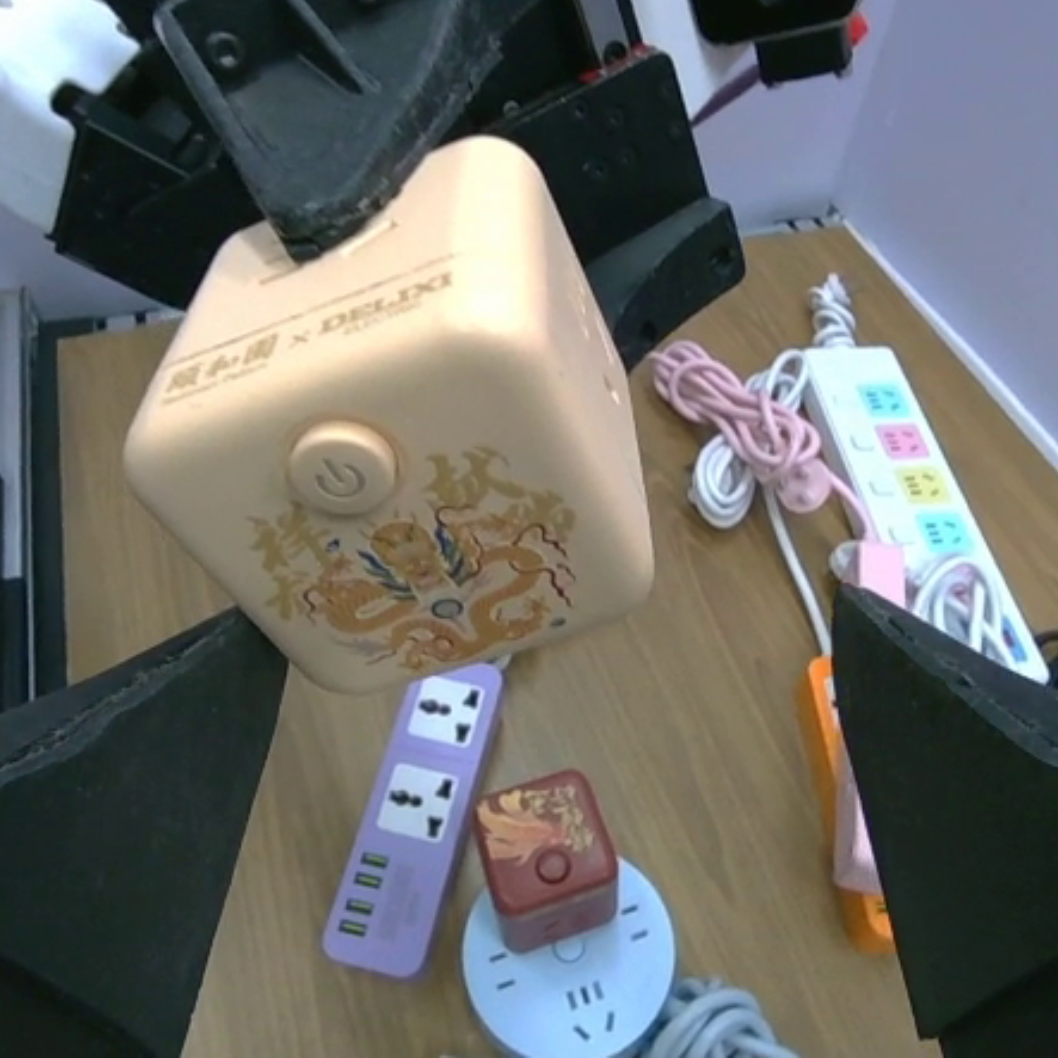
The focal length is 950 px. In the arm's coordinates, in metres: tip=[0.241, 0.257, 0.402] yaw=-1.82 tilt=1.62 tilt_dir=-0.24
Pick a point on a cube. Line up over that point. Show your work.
Cube: pixel (407, 450)
Where the gripper would land: (557, 613)
Offset right in the image ≈ -0.022 m
Offset up in the image ≈ -0.008 m, after correcting for the viewing angle (in raw pixels, the point is above the landing spot)
Image right, in the arm's axes = (cos(yaw), sin(yaw)) = (cos(-1.82), sin(-1.82)) = (-0.247, -0.969)
Image up, in the arm's axes = (-sin(yaw), cos(yaw)) = (0.969, -0.247)
Move = offset right * image right + offset up * image up = -0.022 * (-0.247, -0.969) + (-0.008) * (0.969, -0.247) = (-0.002, 0.023) m
Goal = tip + move = (0.241, 0.257) + (-0.002, 0.023) = (0.239, 0.280) m
Distance to move = sqrt((-0.002)^2 + 0.023^2) = 0.023 m
Lined up before the move (within 0.02 m)? 0.023 >= 0.02, so no
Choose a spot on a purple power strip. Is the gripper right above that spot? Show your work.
Purple power strip: pixel (407, 844)
Where the gripper would land: (557, 613)
Offset right in the image ≈ -0.043 m
Offset up in the image ≈ 0.100 m, after correcting for the viewing angle (in raw pixels, the point is below the landing spot)
Image right, in the arm's axes = (cos(yaw), sin(yaw)) = (cos(-1.82), sin(-1.82)) = (-0.247, -0.969)
Image up, in the arm's axes = (-sin(yaw), cos(yaw)) = (0.969, -0.247)
Move = offset right * image right + offset up * image up = -0.043 * (-0.247, -0.969) + 0.100 * (0.969, -0.247) = (0.108, 0.017) m
Goal = tip + move = (0.241, 0.257) + (0.108, 0.017) = (0.349, 0.274) m
Distance to move = sqrt(0.108^2 + 0.017^2) = 0.109 m
Lined up (within 0.02 m)? 0.109 >= 0.02, so no
